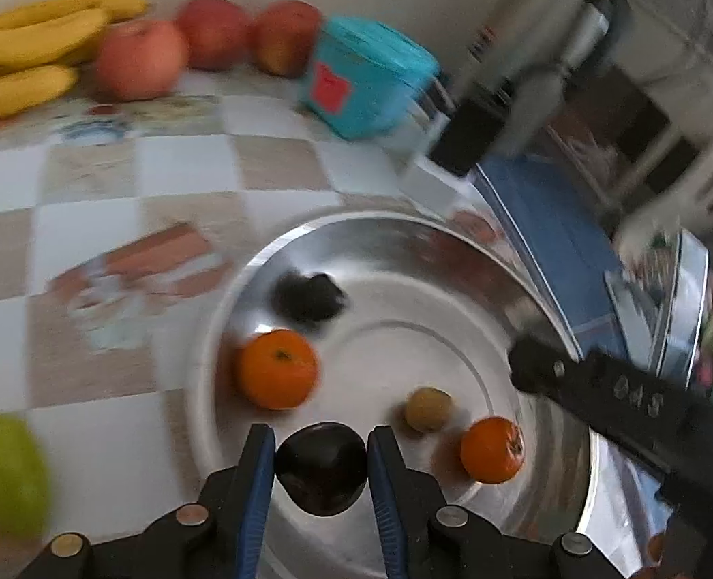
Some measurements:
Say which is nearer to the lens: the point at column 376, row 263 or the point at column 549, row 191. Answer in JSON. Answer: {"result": "point at column 376, row 263"}
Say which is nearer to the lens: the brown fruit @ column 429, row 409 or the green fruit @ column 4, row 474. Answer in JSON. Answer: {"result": "green fruit"}
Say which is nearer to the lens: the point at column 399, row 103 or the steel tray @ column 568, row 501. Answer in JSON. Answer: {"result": "steel tray @ column 568, row 501"}
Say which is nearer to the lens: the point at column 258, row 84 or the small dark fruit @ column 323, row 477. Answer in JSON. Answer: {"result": "small dark fruit @ column 323, row 477"}
